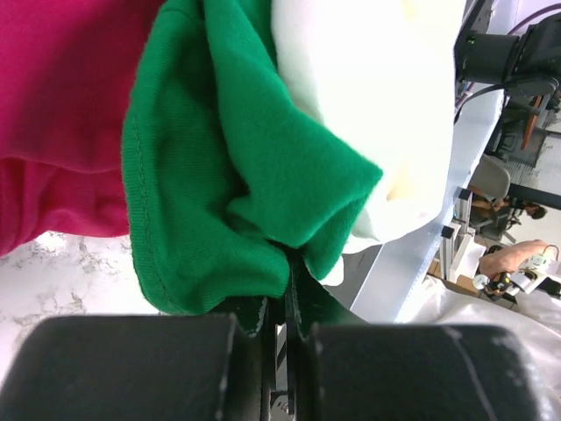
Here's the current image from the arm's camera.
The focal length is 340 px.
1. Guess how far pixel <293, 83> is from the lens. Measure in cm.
11.8
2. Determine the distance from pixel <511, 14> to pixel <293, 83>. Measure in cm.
77.9
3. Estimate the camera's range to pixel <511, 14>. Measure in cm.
66.4
